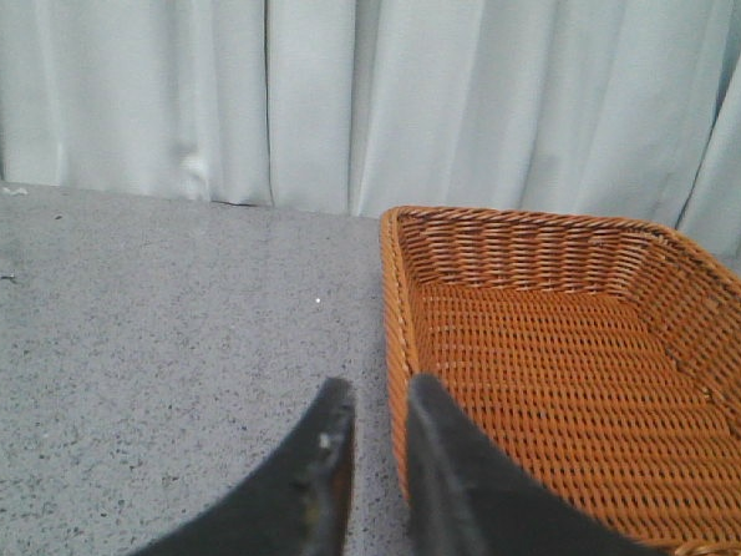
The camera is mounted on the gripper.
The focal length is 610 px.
Query: Are my fingertips within 21 cm of the brown wicker basket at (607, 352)? Answer yes or no.
Result: No
